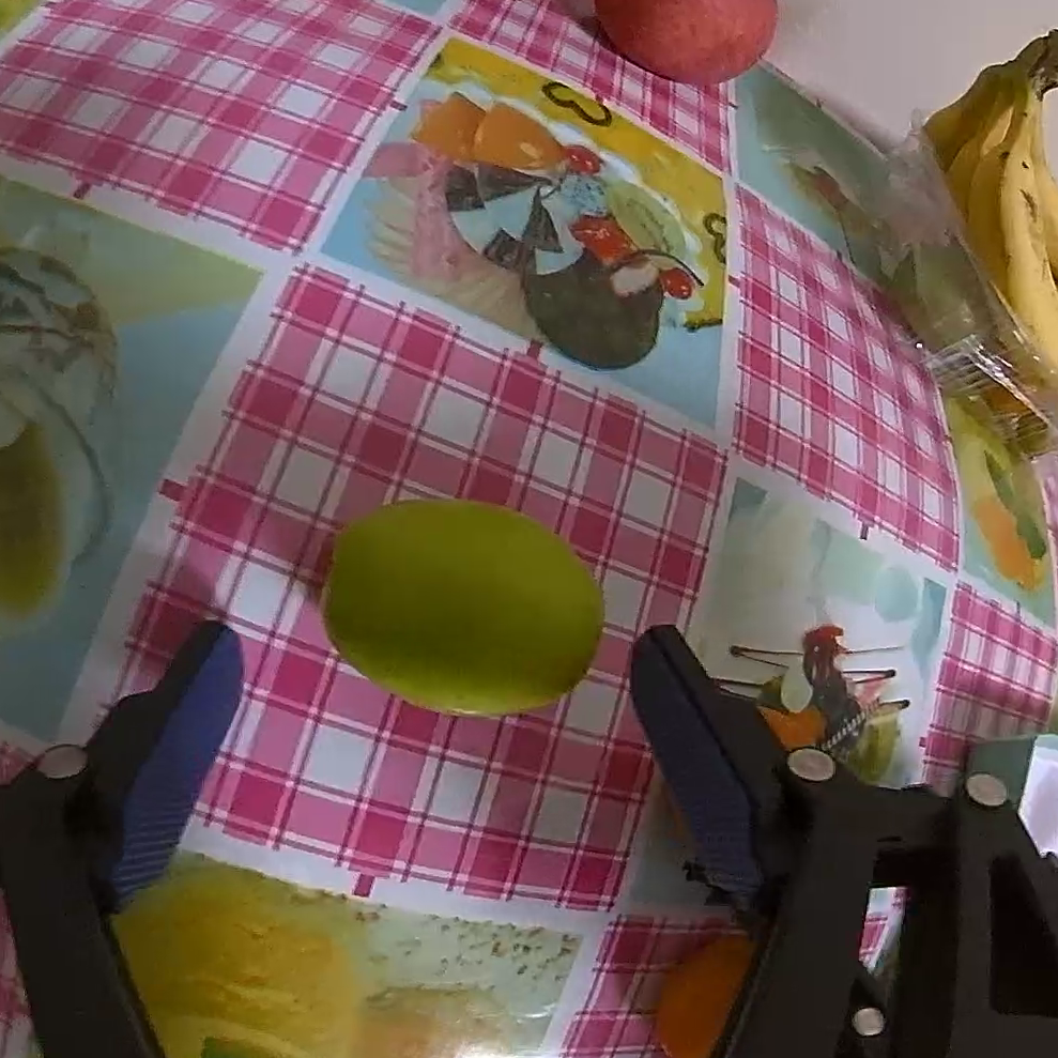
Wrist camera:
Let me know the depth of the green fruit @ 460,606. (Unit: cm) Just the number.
10.3
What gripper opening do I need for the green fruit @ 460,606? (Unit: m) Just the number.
0.048
